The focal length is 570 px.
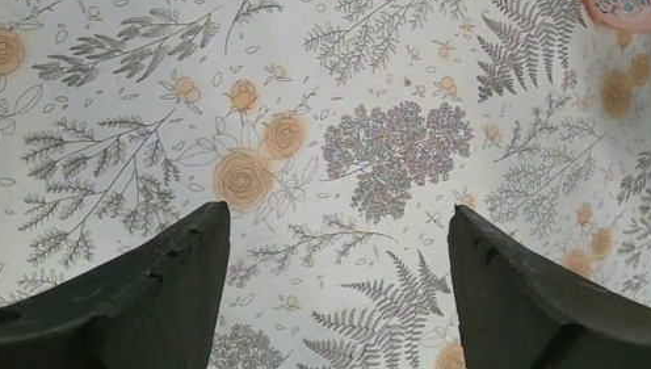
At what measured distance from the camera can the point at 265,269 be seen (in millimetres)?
392

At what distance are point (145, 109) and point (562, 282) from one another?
11.93 inches

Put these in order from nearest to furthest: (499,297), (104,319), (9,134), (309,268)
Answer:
(104,319) → (499,297) → (9,134) → (309,268)

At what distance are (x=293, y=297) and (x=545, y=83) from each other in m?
0.28

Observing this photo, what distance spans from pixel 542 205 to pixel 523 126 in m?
0.07

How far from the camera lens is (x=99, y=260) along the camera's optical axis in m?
0.35

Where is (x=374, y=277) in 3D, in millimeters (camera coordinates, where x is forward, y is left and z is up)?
(428, -37, -69)

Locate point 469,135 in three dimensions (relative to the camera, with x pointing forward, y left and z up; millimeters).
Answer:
(452, -117, 40)

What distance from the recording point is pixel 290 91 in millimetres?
386

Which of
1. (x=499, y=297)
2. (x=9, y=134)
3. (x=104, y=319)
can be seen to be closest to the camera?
(x=104, y=319)

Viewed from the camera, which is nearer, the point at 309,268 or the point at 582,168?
the point at 309,268

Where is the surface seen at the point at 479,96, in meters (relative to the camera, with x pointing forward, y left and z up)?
(0.452, -0.126, 0.072)

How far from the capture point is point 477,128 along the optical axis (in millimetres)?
453

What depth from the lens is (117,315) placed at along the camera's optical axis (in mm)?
81

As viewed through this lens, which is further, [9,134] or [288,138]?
[288,138]

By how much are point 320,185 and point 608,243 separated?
1.004ft

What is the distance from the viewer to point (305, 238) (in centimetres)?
40.1

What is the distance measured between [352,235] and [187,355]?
306 mm

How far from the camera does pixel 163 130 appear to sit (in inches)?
13.95

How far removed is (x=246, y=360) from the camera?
1.290 ft

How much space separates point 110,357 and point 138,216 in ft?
0.95

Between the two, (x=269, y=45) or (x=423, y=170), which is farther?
(x=423, y=170)

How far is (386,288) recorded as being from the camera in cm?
43.4
